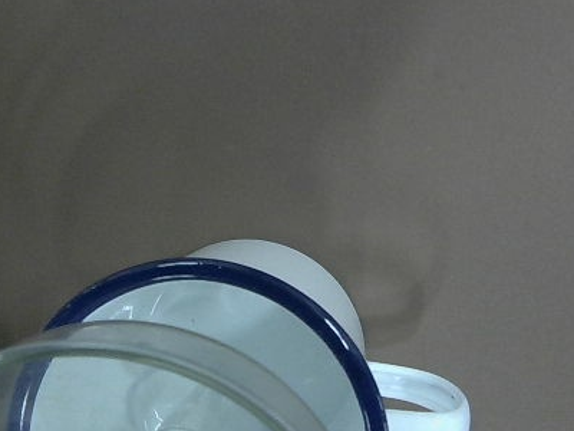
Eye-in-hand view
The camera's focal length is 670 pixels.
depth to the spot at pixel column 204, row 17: 27.9 cm
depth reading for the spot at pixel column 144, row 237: 29.1 cm
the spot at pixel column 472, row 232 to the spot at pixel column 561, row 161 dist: 4.6 cm
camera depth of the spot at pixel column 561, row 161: 26.8 cm
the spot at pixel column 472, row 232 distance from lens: 27.5 cm
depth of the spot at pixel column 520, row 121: 26.9 cm
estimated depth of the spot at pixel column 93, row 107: 28.8 cm
